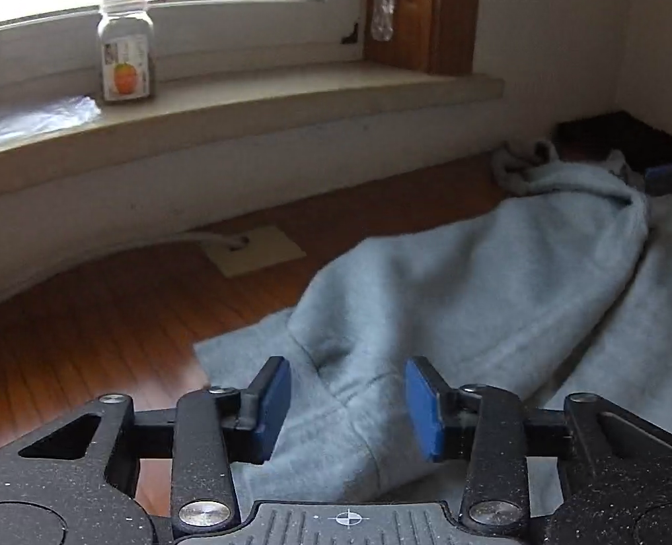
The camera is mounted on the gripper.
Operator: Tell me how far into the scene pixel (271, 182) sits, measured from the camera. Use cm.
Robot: 44.3cm
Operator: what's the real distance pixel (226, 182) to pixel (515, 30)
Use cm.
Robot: 45.7cm
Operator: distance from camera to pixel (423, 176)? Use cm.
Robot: 54.2cm
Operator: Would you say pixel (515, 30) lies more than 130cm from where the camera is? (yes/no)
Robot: No
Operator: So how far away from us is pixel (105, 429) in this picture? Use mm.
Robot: 81mm
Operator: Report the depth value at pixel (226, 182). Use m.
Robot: 0.412m
